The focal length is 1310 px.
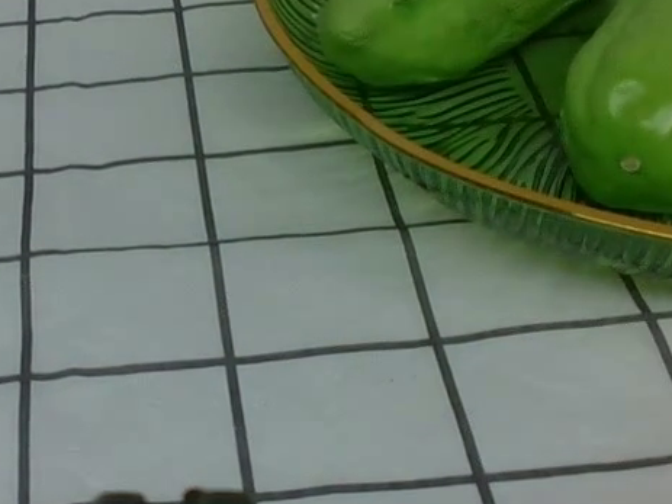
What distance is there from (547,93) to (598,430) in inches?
4.70

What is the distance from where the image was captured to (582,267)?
0.329 m

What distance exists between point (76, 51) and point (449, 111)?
11.6 cm

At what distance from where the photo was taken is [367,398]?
0.969ft

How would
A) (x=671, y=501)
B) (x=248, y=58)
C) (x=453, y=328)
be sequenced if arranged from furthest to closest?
(x=248, y=58)
(x=453, y=328)
(x=671, y=501)

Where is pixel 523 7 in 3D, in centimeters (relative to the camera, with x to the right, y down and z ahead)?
(5.0, -6.6, 36.9)

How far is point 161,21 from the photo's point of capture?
0.411 m

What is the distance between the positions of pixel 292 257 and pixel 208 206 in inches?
1.18

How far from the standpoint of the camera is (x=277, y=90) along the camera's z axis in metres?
0.383

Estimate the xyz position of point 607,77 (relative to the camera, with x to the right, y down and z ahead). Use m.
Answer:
(0.062, -0.040, 0.318)

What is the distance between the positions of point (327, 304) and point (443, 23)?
0.086m

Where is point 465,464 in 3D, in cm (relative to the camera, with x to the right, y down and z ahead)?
(2.7, 4.5, 28.3)

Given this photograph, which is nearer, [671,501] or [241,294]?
[671,501]

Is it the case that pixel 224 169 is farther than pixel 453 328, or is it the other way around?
pixel 224 169

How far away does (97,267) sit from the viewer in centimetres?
32.4

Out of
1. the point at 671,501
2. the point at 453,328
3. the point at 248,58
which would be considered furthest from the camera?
the point at 248,58

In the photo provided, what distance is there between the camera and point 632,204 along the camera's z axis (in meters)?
0.322

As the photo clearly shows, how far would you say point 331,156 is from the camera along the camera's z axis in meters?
0.361

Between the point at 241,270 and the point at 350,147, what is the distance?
5.8cm

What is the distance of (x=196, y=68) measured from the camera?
392mm

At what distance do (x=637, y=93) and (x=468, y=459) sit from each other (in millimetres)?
94

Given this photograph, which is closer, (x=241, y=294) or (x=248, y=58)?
(x=241, y=294)

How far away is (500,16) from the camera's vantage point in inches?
14.30
